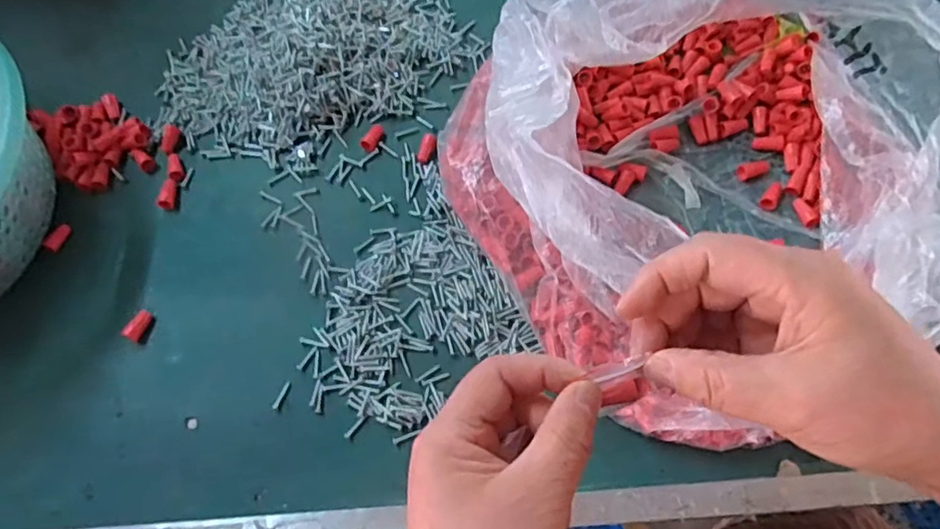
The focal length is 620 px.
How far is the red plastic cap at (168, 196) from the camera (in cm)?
49.2
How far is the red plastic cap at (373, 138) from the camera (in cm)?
50.7
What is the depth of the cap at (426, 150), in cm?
50.1
